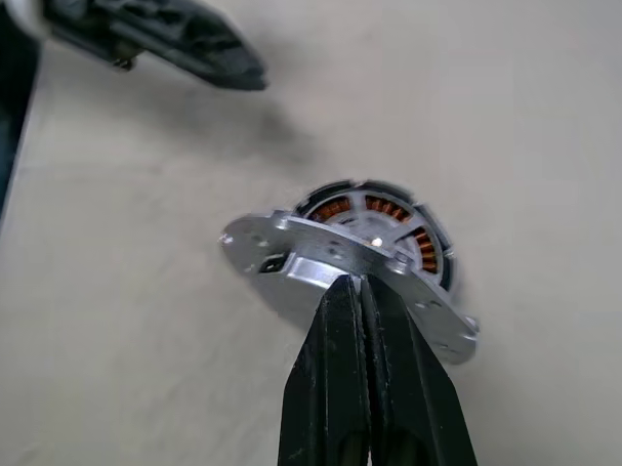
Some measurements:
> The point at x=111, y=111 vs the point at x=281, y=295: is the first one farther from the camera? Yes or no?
Yes.
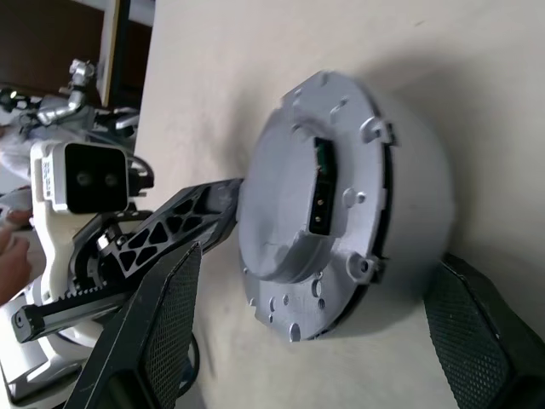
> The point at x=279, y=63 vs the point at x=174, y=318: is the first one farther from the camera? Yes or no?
Yes.
